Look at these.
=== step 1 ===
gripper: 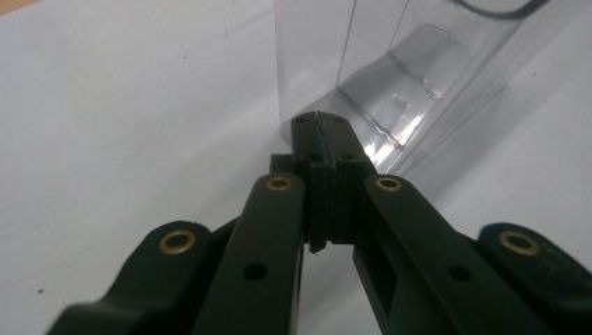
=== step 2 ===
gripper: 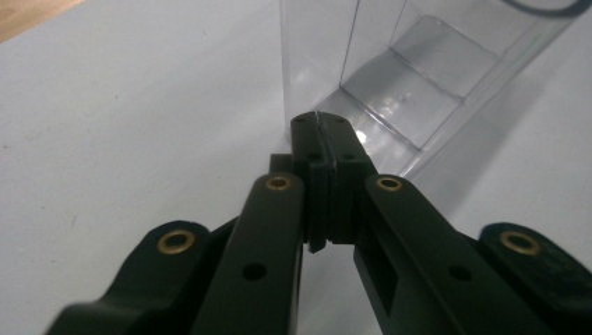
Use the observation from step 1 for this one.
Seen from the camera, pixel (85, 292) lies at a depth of 118 mm.
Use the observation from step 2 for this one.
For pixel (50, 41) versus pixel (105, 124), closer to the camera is pixel (105, 124).
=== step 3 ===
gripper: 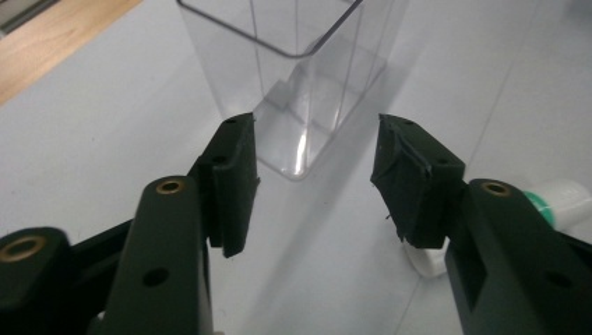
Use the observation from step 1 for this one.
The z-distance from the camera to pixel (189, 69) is 169 mm.
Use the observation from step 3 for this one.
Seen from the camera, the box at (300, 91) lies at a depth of 114 mm.
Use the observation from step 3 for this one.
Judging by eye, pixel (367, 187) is 187 mm from the camera.
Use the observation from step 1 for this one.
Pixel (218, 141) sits 149 mm from the camera.
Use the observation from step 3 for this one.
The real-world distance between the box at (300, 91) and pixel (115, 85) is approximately 185 mm.
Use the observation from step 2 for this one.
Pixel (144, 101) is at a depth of 159 mm.
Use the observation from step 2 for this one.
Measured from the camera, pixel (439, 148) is 145 mm away.
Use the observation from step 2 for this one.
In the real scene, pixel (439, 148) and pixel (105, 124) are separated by 166 mm, point to point.
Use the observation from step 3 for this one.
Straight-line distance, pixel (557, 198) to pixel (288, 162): 144 mm.
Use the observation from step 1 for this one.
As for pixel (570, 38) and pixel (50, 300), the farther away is pixel (570, 38).
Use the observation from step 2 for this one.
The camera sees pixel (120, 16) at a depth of 186 mm.
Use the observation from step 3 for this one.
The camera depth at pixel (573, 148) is 198 mm.
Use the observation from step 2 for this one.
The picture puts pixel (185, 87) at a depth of 163 mm.
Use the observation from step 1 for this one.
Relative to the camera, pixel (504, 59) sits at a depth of 182 mm.
